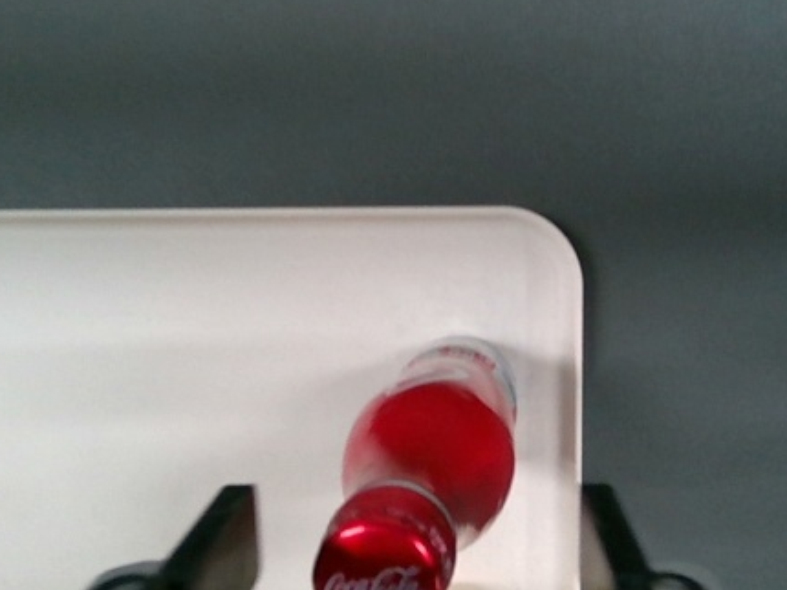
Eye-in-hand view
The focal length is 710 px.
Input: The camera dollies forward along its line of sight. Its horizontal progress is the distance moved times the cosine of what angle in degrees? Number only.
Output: 81
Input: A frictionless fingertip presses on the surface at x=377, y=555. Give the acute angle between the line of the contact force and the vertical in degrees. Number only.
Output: 1
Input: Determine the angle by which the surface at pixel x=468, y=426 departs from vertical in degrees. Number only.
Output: 33
